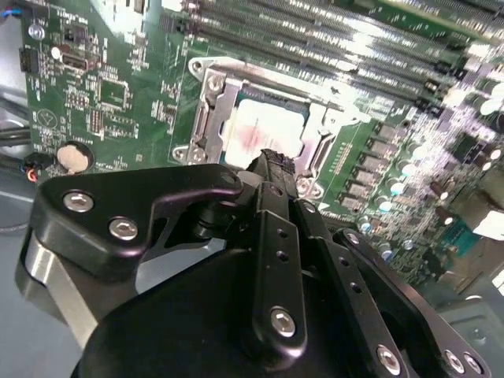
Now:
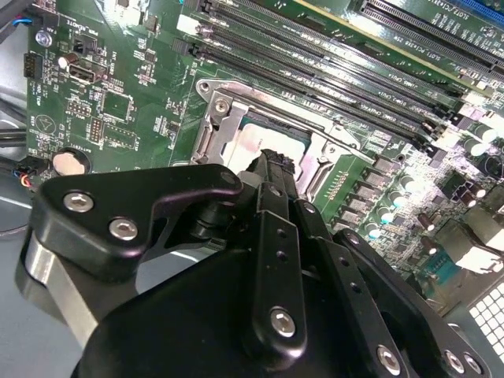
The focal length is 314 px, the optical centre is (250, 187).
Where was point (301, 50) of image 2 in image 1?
[291, 17]
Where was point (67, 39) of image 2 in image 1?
[59, 30]
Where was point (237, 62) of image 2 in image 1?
[227, 37]
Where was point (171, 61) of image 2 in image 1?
[161, 43]
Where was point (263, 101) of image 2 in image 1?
[257, 75]
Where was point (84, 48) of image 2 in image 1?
[75, 37]
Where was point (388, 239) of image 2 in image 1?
[400, 212]
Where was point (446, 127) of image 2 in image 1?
[451, 86]
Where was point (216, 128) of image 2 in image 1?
[213, 107]
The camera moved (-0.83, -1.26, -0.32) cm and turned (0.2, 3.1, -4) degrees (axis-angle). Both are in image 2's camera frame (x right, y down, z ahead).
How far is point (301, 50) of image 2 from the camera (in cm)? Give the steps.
Same point in image 1: (291, 17)
Lens distortion: small
Corrected for the turn = (291, 17) rotated by (-0.2, -3.1, 4) degrees = (285, 22)
Parallax in y = 22 - 50 = -28 px
Pixels from centre = 22 - 187 = -165 px
Depth = (focal length · move down - pixels from centre · move ahead) / parallax = (314 · (-1.26) - (-165) · (-0.32)) / (-28) = (-395.64 - 52.8) / (-28) = -448.44 / (-28) = 16.0 cm
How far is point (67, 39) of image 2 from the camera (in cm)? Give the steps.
Same point in image 1: (59, 30)
Lens distortion: small
Corrected for the turn = (59, 30) rotated by (-0.2, -3.1, 4) degrees = (47, 12)
Parallax in y = 12 - 39 = -27 px
Pixels from centre = 12 - 187 = -175 px
Depth = (focal length · move down - pixels from centre · move ahead) / parallax = (314 · (-1.26) - (-175) · (-0.32)) / (-27) = (-395.64 - 56) / (-27) = -451.64 / (-27) = 16.7 cm
